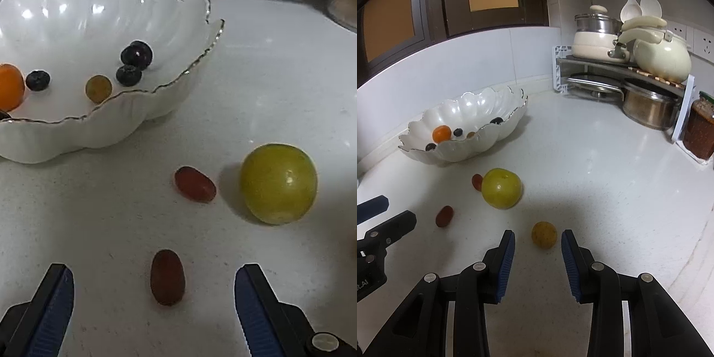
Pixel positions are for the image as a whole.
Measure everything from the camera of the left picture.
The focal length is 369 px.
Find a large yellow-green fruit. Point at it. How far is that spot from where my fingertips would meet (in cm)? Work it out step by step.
Where the fingertips would meet: pixel (152, 273), depth ≈ 13.1 cm
Large yellow-green fruit: pixel (277, 182), depth ≈ 19.6 cm
Forward = object depth − fingertip depth = 19.6 − 13.1 = 6.5 cm
Right of the fingertips ≈ 6.8 cm
Down from the fingertips ≈ -3.2 cm
Straight-line distance = √(forward² + right² + down²) = √(6.5² + 6.8² + (-3.2)²) = 9.9 cm
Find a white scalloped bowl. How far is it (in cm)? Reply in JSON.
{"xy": [63, 136], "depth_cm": 21.0}
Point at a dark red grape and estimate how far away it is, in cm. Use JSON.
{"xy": [167, 276], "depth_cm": 18.5}
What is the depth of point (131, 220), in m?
0.228
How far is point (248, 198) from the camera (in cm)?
20.8
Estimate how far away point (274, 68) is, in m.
0.355
